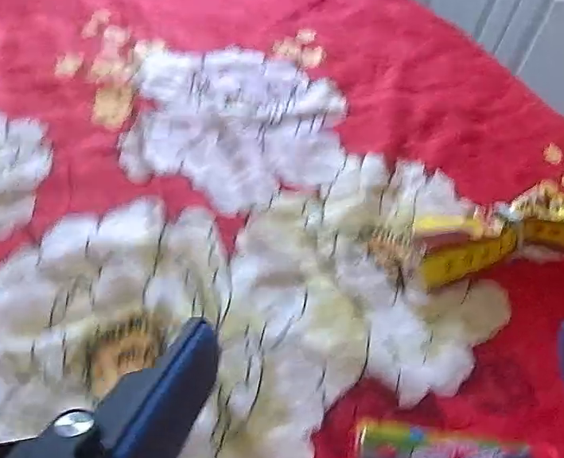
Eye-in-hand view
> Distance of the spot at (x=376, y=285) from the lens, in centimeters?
~24.5 centimeters
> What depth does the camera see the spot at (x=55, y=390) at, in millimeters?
~177 millimeters
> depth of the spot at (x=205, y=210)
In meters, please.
~0.254 meters
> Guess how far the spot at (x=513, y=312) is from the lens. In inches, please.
~9.7 inches
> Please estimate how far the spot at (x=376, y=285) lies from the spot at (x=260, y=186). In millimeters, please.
~85 millimeters
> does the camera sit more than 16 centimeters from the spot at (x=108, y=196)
yes
